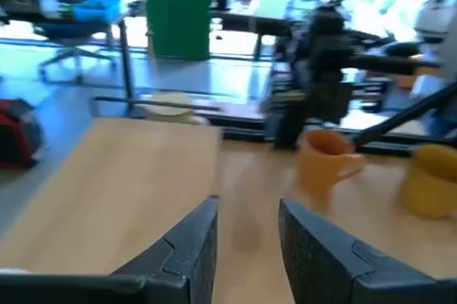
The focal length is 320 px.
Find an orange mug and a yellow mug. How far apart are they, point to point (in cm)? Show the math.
Orange mug: pixel (329, 162), depth: about 54.8 cm
Yellow mug: pixel (441, 181), depth: about 52.2 cm
Difference across the image: about 18.0 cm
Depth difference = 54.8 - 52.2 = 2.6 cm
Straight-line distance = sqrt(difference across the image^2 + depth difference^2) = sqrt(18.0^2 + 2.6^2) = 18.2 cm
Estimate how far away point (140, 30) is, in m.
3.097
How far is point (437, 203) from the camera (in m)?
0.544
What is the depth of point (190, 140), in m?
0.464
